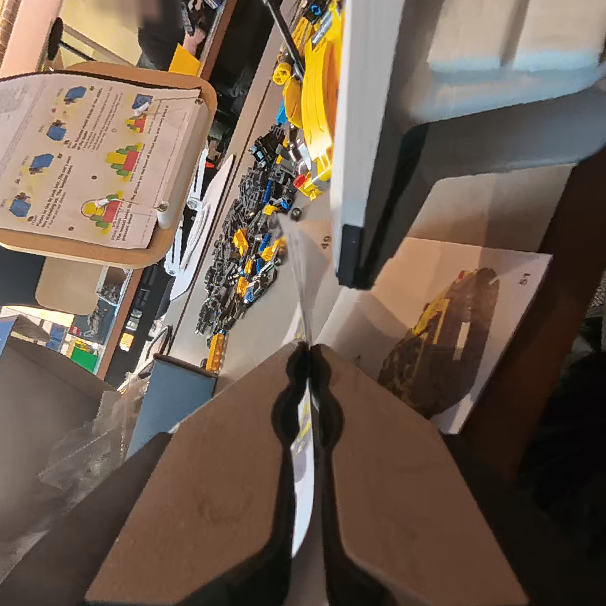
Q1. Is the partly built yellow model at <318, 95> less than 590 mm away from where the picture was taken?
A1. yes

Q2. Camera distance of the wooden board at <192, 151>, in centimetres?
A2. roughly 68.3 cm

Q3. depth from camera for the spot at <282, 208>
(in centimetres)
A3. roughly 41.6 cm

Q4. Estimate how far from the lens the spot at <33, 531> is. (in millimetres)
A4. roughly 385 mm

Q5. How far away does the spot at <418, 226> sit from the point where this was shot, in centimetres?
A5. roughly 21.8 cm

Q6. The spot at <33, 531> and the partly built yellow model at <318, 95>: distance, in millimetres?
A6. roughly 412 mm

